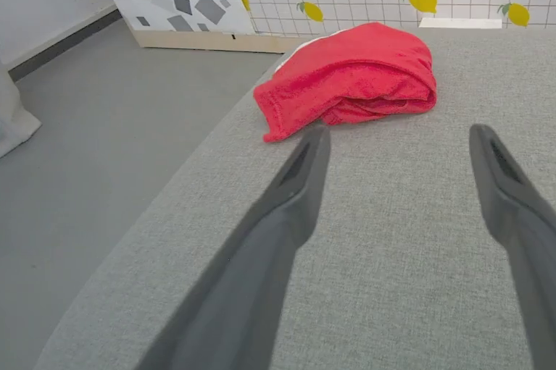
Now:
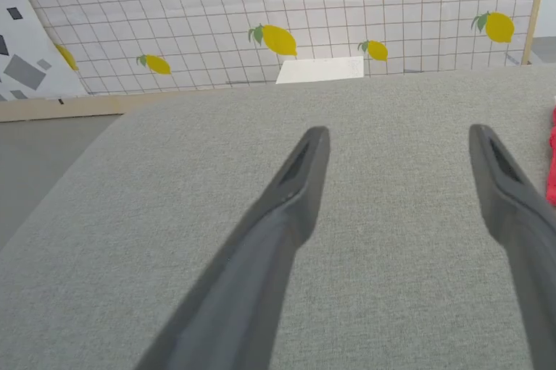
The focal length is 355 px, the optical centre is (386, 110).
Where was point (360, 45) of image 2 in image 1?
[501, 7]
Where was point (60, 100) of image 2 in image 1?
[233, 35]
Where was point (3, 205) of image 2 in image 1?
[187, 112]
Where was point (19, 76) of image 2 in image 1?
[206, 11]
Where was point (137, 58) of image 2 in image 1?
[297, 4]
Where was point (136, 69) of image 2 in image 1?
[295, 15]
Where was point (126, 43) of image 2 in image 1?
out of view
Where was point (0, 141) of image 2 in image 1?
[186, 63]
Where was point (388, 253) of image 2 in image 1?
[554, 177]
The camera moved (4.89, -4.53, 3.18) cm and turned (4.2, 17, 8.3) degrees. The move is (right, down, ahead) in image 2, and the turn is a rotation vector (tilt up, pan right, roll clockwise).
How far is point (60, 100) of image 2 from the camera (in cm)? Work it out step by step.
In image 1: (233, 35)
Lens distortion: too large to triangulate
Depth by eye: about 99.2 cm
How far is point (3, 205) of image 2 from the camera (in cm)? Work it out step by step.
In image 1: (187, 112)
Lens distortion: too large to triangulate
Depth by eye: about 78.8 cm
